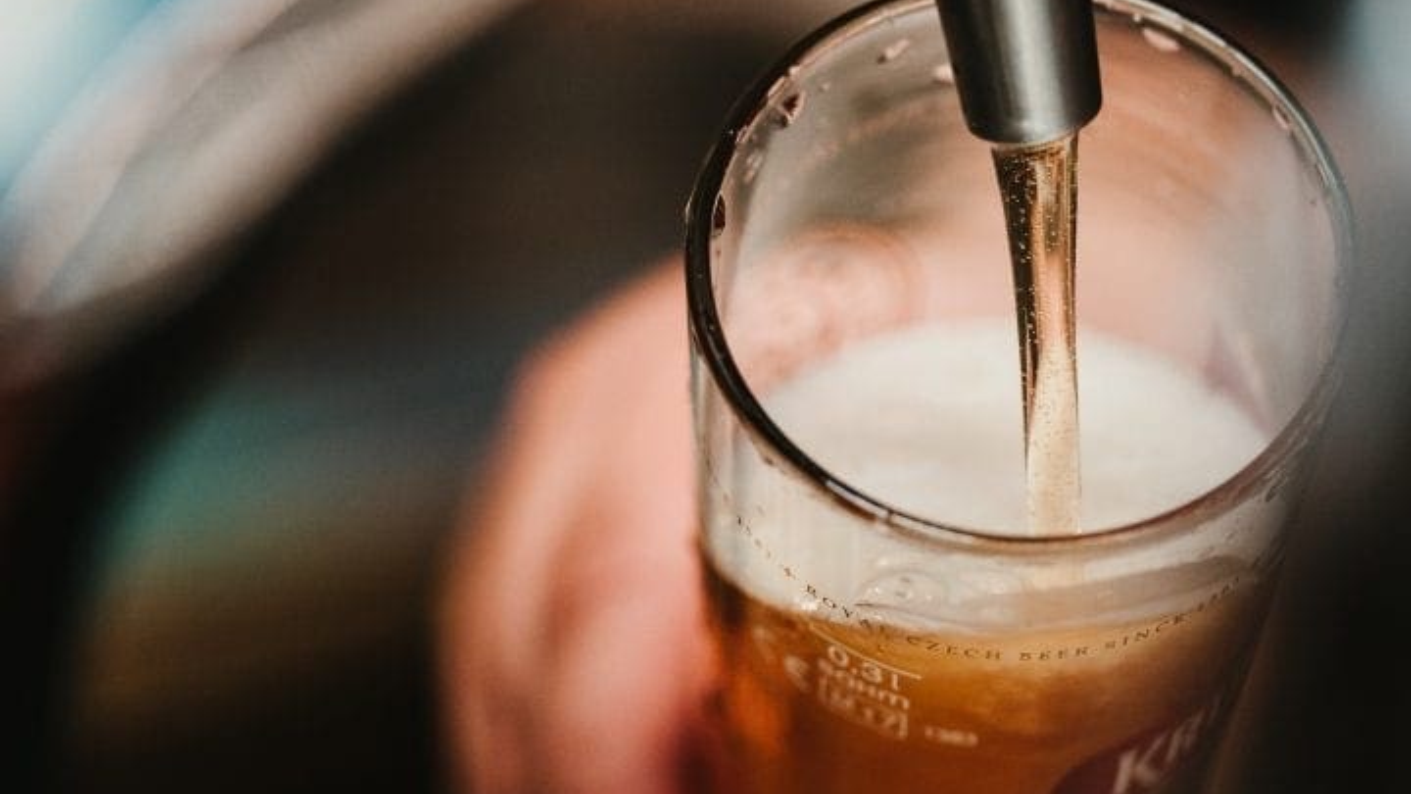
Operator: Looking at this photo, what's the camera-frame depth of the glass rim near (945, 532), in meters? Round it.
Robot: Maybe 0.30 m.
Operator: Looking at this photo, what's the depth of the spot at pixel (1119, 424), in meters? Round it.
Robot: Maybe 0.35 m.
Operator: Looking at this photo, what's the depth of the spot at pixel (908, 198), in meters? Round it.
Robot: Maybe 0.37 m.
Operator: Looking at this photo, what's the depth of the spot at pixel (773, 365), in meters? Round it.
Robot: Maybe 0.35 m.
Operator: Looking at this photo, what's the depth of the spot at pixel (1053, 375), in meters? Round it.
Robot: Maybe 0.32 m.
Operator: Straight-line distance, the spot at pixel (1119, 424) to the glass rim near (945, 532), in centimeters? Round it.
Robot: The distance is about 6 cm.
